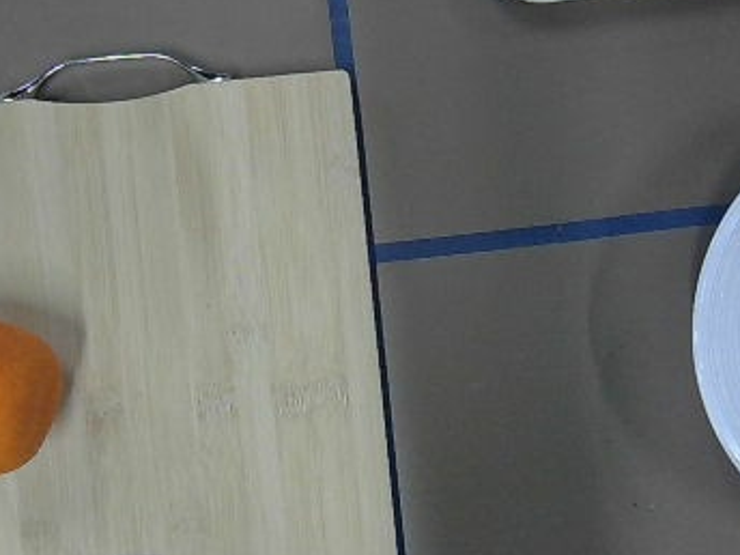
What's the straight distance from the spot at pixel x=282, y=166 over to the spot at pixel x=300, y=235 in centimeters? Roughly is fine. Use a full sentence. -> The distance from the spot at pixel x=282, y=166 to the spot at pixel x=300, y=235 is 4 cm.
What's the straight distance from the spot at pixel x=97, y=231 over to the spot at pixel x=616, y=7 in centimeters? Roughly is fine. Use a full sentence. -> The distance from the spot at pixel x=97, y=231 to the spot at pixel x=616, y=7 is 29 cm.
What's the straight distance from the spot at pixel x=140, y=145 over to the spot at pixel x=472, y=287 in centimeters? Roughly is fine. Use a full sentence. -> The distance from the spot at pixel x=140, y=145 to the spot at pixel x=472, y=287 is 18 cm.
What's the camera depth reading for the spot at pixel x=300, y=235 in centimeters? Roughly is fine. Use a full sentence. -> Looking through the camera, the spot at pixel x=300, y=235 is about 51 cm away.
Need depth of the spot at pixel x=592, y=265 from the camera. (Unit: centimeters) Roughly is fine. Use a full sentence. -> Seen from the camera, the spot at pixel x=592, y=265 lies at a depth of 52 cm.
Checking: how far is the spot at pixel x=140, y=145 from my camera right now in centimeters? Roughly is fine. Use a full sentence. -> The estimated depth of the spot at pixel x=140, y=145 from the camera is 50 cm.
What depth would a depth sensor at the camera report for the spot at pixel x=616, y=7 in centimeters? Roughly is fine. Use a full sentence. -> The camera sees the spot at pixel x=616, y=7 at a depth of 51 cm.
